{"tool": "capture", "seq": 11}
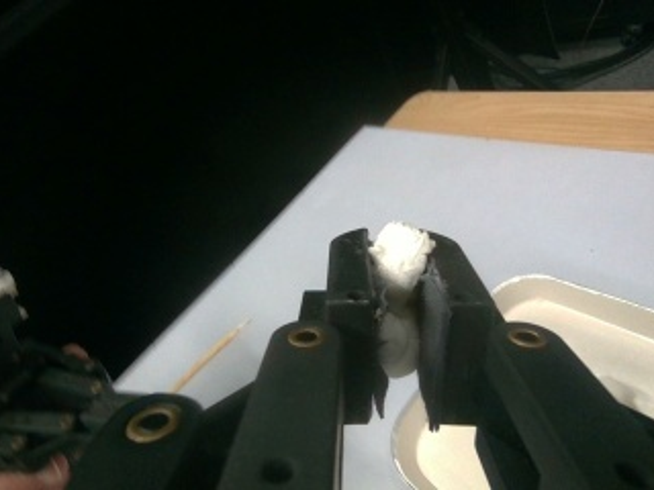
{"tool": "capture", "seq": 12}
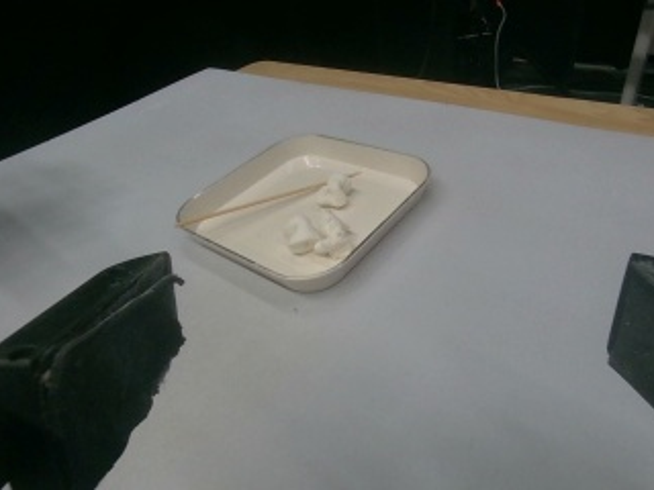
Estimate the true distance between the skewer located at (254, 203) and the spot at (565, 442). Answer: 256 millimeters
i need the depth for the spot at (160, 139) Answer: 493 millimeters
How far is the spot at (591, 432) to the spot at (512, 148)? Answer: 244 millimeters
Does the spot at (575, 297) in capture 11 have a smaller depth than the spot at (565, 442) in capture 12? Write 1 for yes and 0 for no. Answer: 0
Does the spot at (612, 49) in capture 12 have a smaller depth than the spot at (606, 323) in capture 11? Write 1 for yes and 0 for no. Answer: 0
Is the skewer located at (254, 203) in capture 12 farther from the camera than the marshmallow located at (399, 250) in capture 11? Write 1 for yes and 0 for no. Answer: 1
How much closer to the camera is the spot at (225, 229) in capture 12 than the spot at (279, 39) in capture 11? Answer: 593 millimeters
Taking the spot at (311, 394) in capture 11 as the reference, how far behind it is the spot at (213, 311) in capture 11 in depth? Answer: 432 millimeters
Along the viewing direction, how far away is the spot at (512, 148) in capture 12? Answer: 360 millimeters
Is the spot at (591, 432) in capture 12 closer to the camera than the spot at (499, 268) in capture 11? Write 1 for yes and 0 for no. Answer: 1
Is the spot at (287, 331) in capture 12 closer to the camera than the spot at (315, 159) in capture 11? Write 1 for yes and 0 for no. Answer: 1
